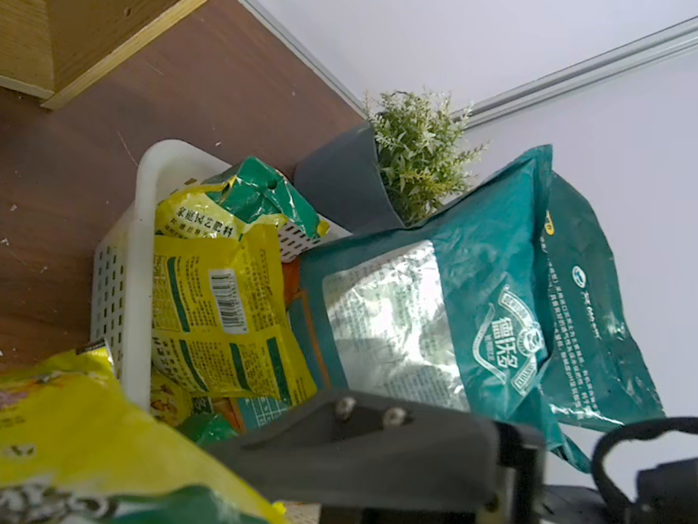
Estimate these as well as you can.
Query: What's the distance from my viewpoint to the surface at [572, 362]? Roughly is fine.
Result: 20 in.
Query: Determine the distance from the surface at [516, 106] to the surface at [336, 143]. Roughly is fine.
Result: 18 in.
Query: From where this photo was taken, how far away is the surface at [672, 188]? Roughly is fine.
Result: 33 in.
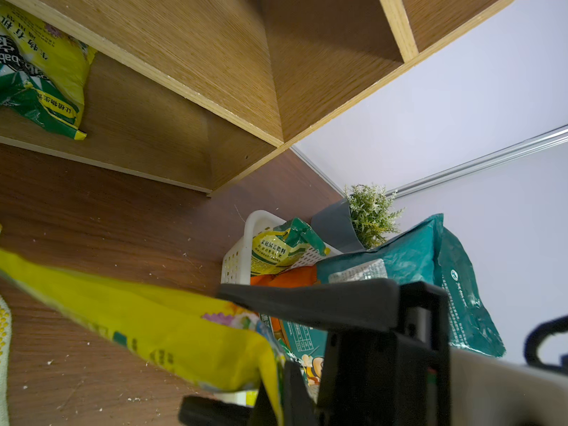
Query: What's the distance from my viewpoint to the surface at [434, 341]? Roughly is fine.
Result: 4 in.
Query: Determine the distance from the surface at [307, 93] to the surface at [434, 341]. Roughly is fine.
Result: 10 in.
Query: From where this photo was taken, how far away is the surface at [557, 191]? Roughly is fine.
Result: 26 in.
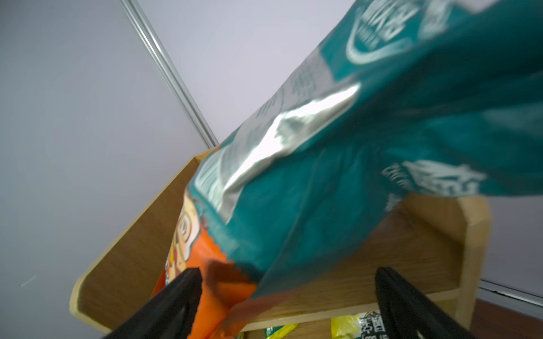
Query: What's the distance from my viewpoint to the surface at [235, 97]? Roughly is fine.
Result: 20 in.
Query: Determine the distance from the surface at [81, 49] to the surface at [140, 93]. Roughly is fine.
Result: 5 in.
Query: From where this photo was taken, how far away is the surface at [53, 59]? Roughly is fine.
Result: 15 in.
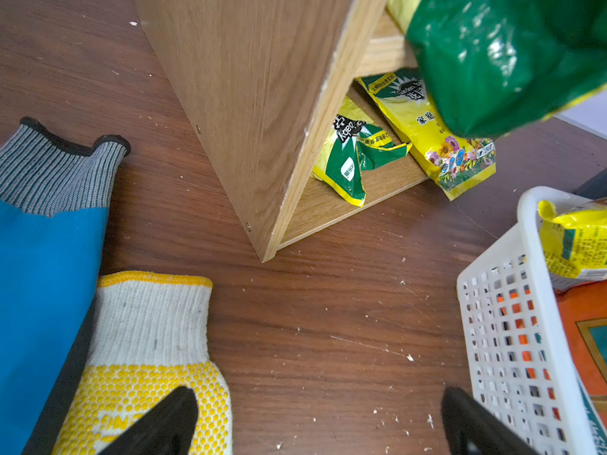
Query: What's the distance from my viewpoint to the surface at [154, 248]? Roughly is fine.
Result: 8 in.
Query: Determine the distance from the surface at [82, 313] to the surface at [51, 75]. Roughly is fine.
Result: 8 in.
Query: From where this photo was taken, how far away is the surface at [114, 277]? Roughly is fine.
Result: 7 in.
